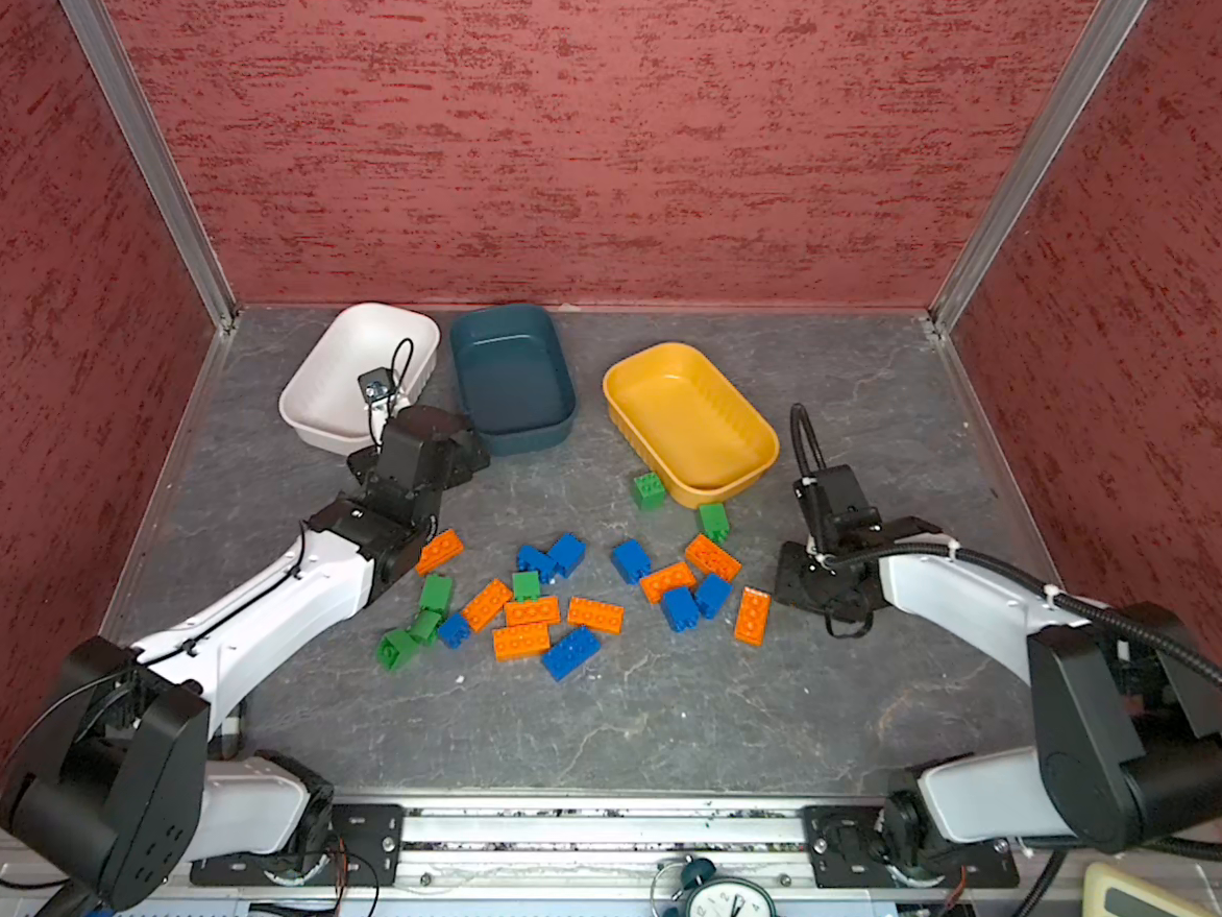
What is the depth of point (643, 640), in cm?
90.0
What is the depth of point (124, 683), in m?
0.46
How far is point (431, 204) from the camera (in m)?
1.11
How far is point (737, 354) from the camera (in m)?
1.18
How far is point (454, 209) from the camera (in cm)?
111.6
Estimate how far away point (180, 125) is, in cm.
102.0
